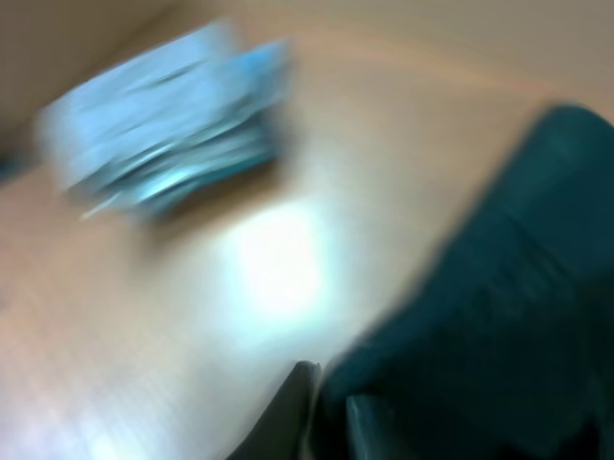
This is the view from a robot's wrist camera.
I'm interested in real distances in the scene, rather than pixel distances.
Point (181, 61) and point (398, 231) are 33.3 centimetres apart.
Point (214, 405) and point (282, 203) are 22.8 centimetres apart.
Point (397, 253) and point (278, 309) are 13.3 centimetres apart.
